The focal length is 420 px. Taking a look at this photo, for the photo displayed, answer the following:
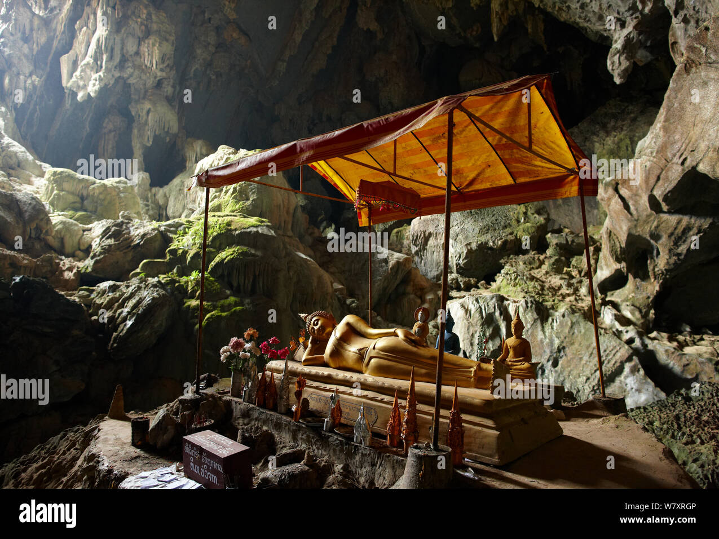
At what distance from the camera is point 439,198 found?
685 cm

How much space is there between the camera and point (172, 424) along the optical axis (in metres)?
4.68

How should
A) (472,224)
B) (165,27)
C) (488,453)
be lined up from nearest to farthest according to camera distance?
1. (488,453)
2. (472,224)
3. (165,27)

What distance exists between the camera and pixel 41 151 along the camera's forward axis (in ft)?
65.3

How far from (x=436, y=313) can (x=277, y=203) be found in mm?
6009

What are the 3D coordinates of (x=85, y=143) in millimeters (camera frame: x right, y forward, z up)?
(-12716, 19410, 5859)

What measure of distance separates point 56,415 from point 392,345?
8.43 metres

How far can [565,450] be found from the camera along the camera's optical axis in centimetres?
371

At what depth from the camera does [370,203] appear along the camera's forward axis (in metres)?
6.00

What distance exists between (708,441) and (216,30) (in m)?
19.8

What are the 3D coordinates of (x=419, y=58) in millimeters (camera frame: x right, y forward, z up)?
(2473, 17169, 8629)

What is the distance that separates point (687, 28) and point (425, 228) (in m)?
8.46

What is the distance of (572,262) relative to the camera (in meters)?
11.8

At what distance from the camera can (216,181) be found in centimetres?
511

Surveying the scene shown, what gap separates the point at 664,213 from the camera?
807 centimetres

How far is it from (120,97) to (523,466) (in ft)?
69.4

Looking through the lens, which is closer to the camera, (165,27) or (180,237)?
(180,237)

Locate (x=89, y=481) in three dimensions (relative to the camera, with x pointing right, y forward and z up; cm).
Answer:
(-266, 412, -210)

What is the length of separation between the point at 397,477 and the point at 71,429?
571 centimetres

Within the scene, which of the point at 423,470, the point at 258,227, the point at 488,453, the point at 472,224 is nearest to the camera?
the point at 423,470

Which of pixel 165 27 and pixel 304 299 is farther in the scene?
pixel 165 27

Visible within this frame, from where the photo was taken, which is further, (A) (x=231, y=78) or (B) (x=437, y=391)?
(A) (x=231, y=78)

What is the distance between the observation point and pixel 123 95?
18.2 metres
